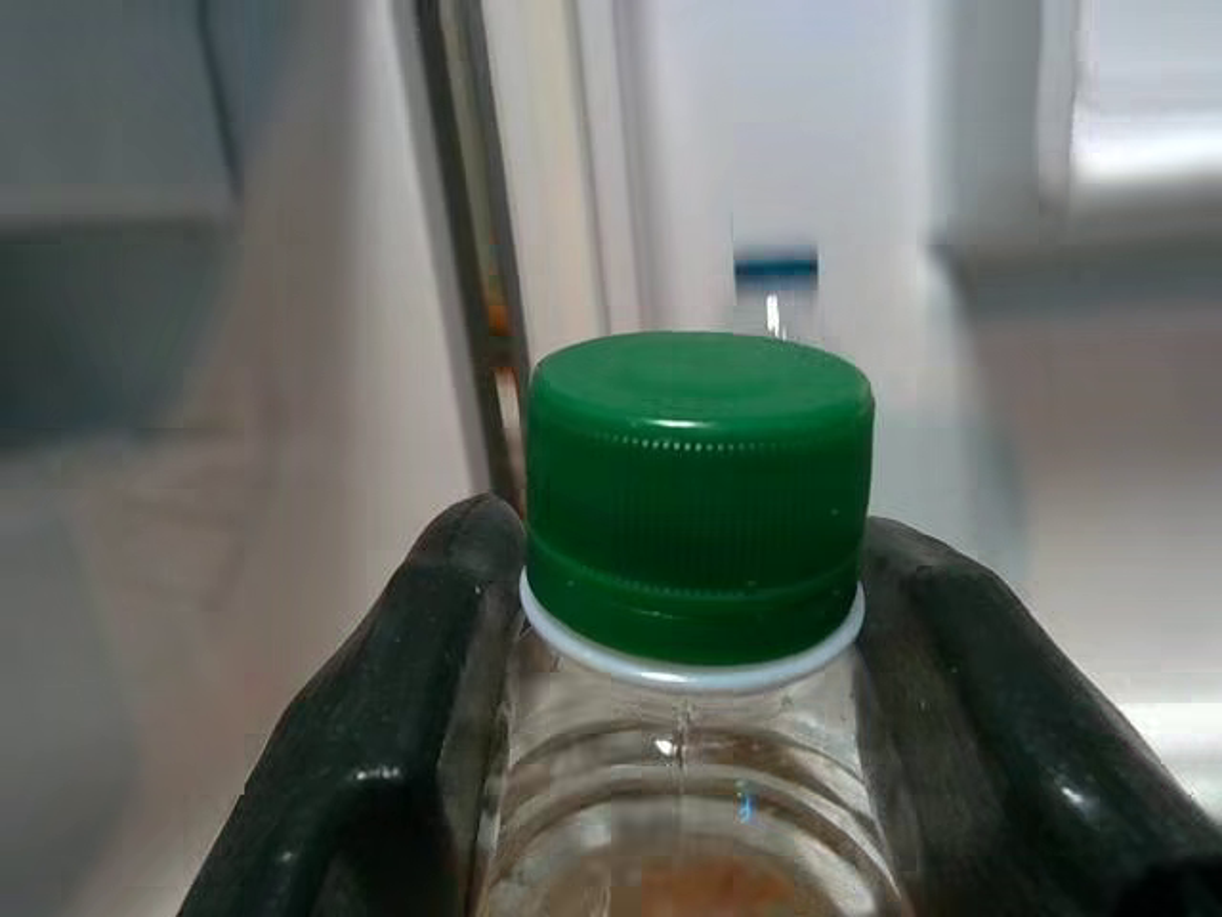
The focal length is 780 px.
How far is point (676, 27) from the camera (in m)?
0.294
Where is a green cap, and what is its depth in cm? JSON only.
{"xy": [697, 463], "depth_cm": 5.8}
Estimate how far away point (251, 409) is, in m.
0.383
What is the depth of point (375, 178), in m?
0.328
